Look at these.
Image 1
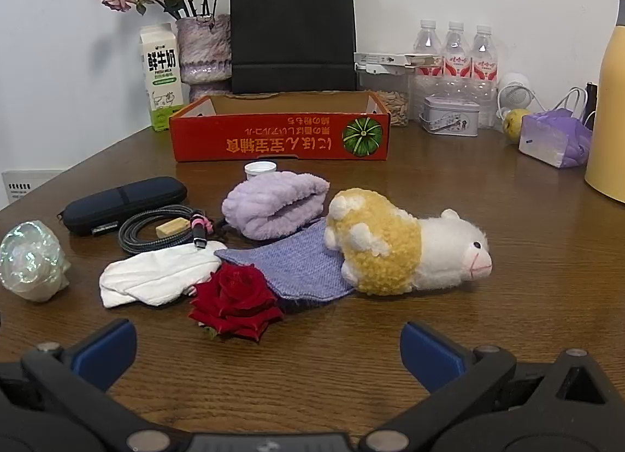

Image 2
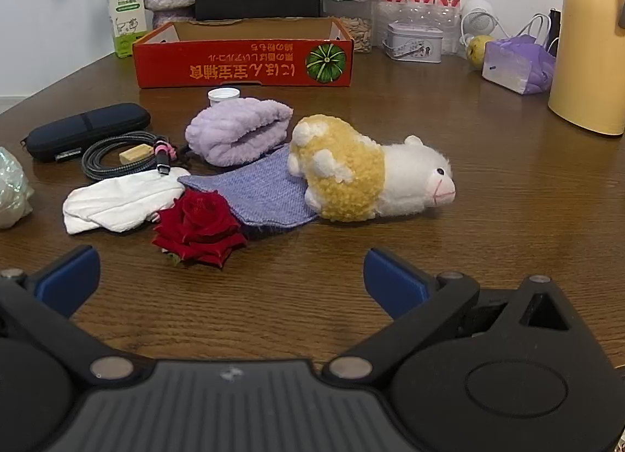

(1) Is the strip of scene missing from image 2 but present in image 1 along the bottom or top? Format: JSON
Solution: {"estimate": "top"}
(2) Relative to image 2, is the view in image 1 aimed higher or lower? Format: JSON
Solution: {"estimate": "higher"}
